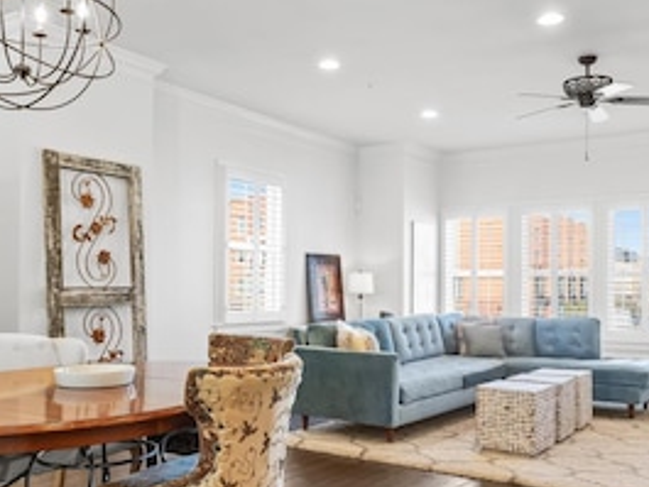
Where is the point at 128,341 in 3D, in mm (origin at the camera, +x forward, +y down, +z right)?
(5574, 786, -1550)

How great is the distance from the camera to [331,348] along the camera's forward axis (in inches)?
228

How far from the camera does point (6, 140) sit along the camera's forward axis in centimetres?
496

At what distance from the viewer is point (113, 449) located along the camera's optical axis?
3.97 metres

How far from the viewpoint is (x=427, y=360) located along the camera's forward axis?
711cm

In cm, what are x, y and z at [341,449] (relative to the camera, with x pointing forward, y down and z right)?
(513, 153, 13)

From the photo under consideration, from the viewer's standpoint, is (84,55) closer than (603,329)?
Yes

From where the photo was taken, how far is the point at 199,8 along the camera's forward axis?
182 inches

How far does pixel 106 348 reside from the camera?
17.7 feet

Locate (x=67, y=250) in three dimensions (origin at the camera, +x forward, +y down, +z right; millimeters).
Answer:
(5170, 61, -1878)

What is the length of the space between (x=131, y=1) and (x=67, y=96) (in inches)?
43.2

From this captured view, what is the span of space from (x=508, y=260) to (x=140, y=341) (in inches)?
198

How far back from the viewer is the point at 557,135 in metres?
8.25

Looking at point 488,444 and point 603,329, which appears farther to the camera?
point 603,329

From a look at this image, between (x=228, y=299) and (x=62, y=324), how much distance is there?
2.09m

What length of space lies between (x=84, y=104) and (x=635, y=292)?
618 centimetres

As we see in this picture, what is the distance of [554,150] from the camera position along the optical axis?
28.0 ft

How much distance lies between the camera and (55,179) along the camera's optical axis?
509 centimetres

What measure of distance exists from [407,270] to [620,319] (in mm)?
2553

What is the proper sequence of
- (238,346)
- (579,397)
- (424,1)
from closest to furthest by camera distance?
(238,346)
(424,1)
(579,397)

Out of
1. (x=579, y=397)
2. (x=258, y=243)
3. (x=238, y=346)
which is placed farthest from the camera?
(x=258, y=243)

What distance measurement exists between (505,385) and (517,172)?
4.28 metres

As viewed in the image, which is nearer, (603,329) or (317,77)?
(317,77)
